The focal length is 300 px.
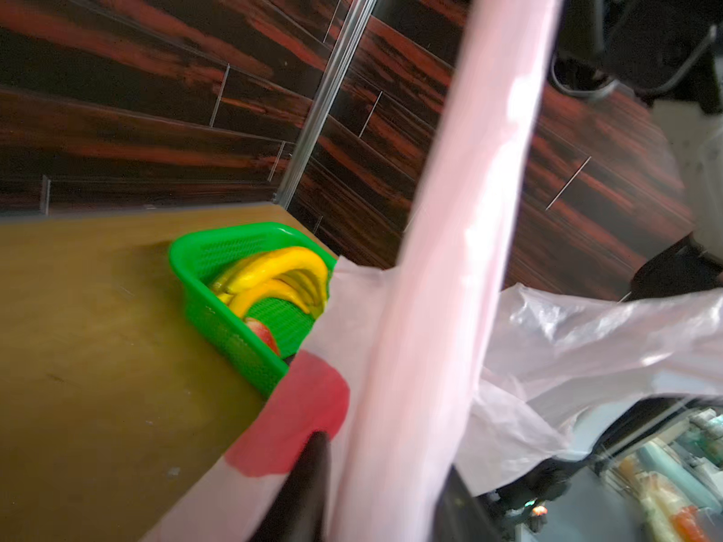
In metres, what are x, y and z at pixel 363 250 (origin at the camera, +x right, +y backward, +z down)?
(0.007, -0.827, -0.051)

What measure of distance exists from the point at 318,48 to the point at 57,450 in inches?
29.74

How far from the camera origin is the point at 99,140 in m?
0.464

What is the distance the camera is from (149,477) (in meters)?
0.291

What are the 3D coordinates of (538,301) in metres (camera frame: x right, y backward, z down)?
(0.100, -0.168, 0.016)

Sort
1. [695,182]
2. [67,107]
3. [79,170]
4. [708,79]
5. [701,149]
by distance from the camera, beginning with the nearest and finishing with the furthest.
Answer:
[708,79] → [701,149] → [695,182] → [67,107] → [79,170]

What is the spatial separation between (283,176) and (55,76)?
1.661 ft

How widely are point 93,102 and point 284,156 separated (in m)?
0.429

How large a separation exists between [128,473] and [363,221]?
25.28 inches

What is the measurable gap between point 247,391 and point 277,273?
153 mm

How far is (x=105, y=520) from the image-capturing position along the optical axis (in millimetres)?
257

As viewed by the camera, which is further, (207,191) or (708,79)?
(207,191)

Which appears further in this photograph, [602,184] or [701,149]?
[602,184]

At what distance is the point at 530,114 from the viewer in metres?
0.071

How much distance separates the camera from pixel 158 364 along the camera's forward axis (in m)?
0.372

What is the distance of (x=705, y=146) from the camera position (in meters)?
0.214

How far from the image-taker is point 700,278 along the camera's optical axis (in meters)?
0.292

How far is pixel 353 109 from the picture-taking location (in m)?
0.764

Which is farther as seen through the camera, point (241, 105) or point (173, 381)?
point (241, 105)

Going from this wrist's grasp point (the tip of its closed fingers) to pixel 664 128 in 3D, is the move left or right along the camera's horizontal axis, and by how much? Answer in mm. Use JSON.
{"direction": "right", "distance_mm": 234}

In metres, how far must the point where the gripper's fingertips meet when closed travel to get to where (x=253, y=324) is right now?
0.359

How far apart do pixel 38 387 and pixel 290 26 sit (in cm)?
64.1

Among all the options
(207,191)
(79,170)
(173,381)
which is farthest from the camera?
(207,191)

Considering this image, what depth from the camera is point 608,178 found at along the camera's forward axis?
0.567 meters

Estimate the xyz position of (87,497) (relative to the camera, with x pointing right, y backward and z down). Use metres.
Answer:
(-0.231, -0.262, 0.179)

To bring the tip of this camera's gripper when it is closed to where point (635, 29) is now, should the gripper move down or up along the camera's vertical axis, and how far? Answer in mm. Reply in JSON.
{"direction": "up", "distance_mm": 129}

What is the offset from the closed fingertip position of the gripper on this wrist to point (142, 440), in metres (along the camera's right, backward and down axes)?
(-0.222, -0.216, 0.106)
